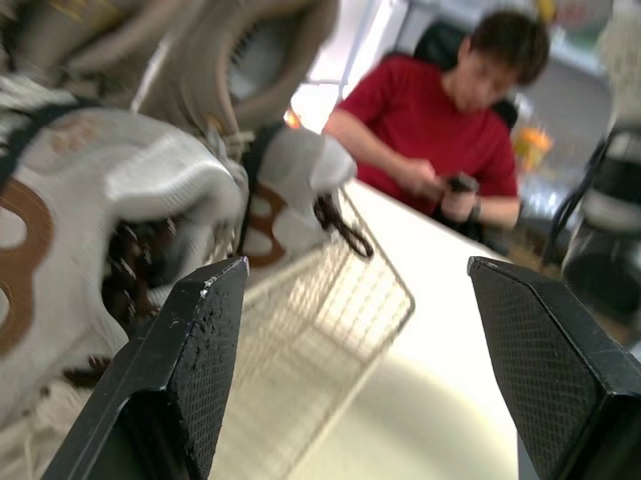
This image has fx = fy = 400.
distance the spot at (274, 166) and the spot at (180, 224)
Report lengths in centimetres. Roughly is fine.
Answer: 10 centimeters.
Could you check if the spot at (274, 166) is closer to the camera than 40 centimeters? Yes or no?
Answer: Yes.
camera to the spot at (180, 224) distance pls
Report lengths in centimetres. Roughly is fine.
Answer: 13 centimeters.
Compute the depth of the spot at (293, 222) in camera coordinates. Report lengths in centimetres. Roughly is fine.
Answer: 23 centimeters.
